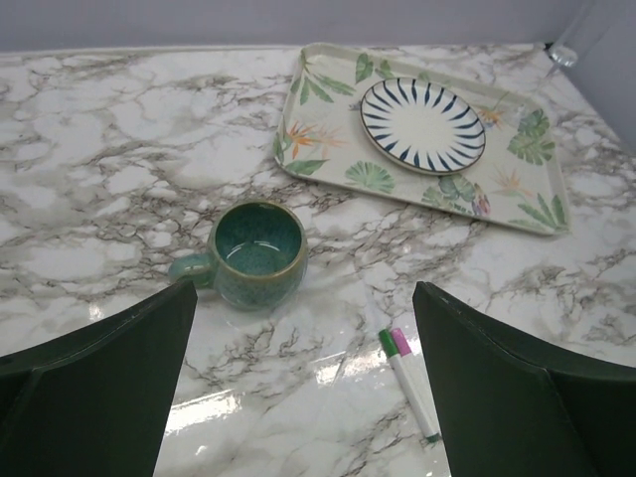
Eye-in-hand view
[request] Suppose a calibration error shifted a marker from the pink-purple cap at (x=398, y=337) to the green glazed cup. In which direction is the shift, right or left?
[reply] left
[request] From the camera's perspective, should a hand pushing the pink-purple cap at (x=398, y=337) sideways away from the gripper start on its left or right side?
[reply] left
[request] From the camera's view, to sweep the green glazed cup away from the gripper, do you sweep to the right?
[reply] no
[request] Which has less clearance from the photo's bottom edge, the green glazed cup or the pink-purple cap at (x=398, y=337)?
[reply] the pink-purple cap
